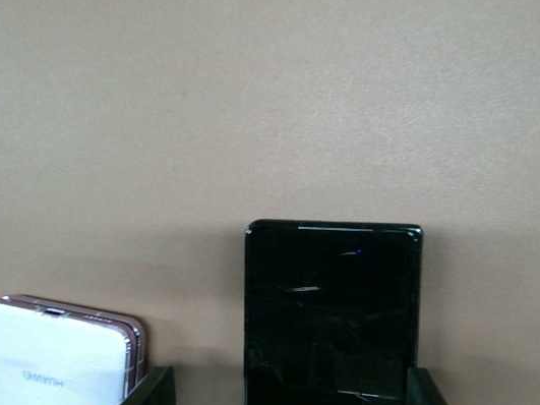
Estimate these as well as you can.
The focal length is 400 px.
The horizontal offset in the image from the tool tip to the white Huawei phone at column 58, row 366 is 10 centimetres left.
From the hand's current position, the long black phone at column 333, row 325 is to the right.
